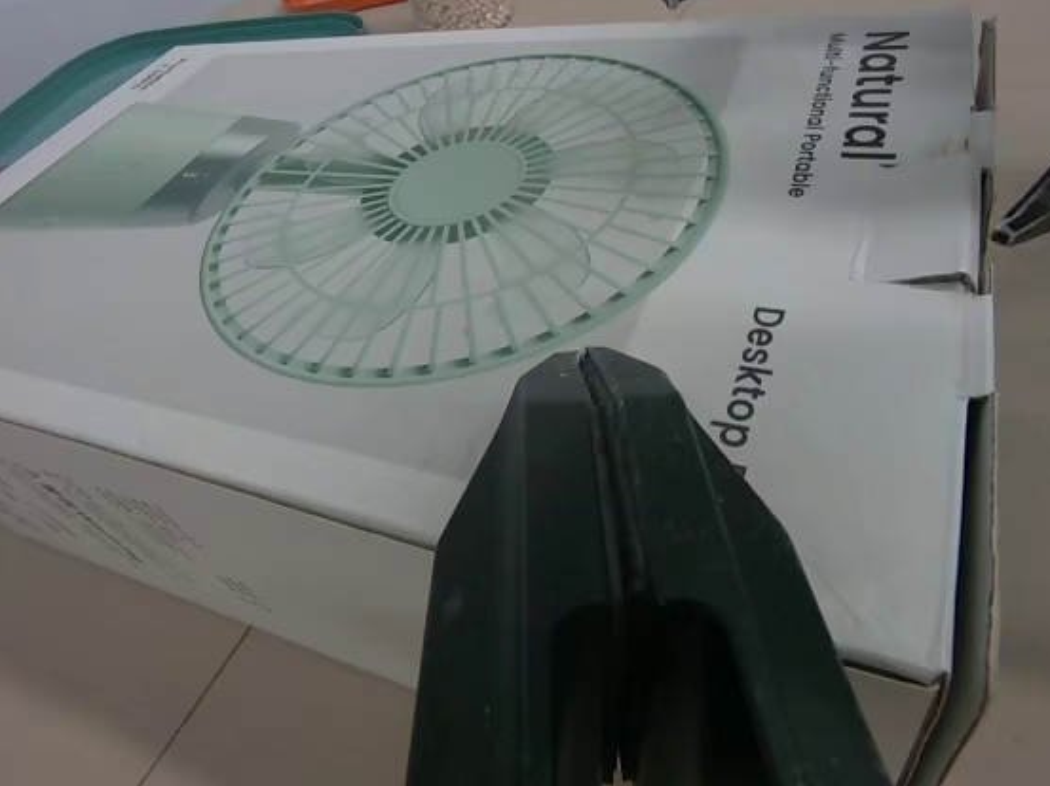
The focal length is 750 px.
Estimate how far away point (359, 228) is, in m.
0.15
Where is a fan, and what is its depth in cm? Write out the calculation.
Position in the image: (466, 219)
Opposite edges: (203, 300), (718, 142)
Span in pixels = sqrt((718 - 203)^2 + (300 - 142)^2) = 539 px
True span ≈ 10.7 cm
Depth = focal length * true span / span in pixels = 750 * 10.7 / 539 = 14.9 cm
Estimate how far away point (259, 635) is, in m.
0.19
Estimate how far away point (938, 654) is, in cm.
7.7
